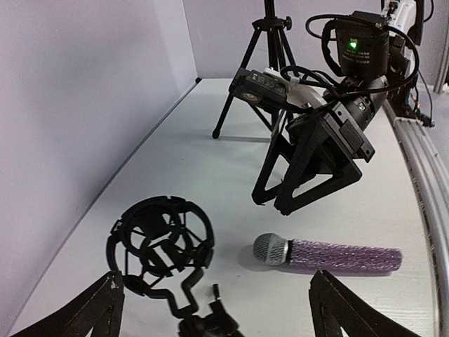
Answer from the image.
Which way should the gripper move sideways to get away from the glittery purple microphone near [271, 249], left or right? Left
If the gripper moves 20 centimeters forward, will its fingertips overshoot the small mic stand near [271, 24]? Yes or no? No
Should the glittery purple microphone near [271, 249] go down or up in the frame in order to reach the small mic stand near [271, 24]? Up
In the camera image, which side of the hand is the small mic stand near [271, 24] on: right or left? Right
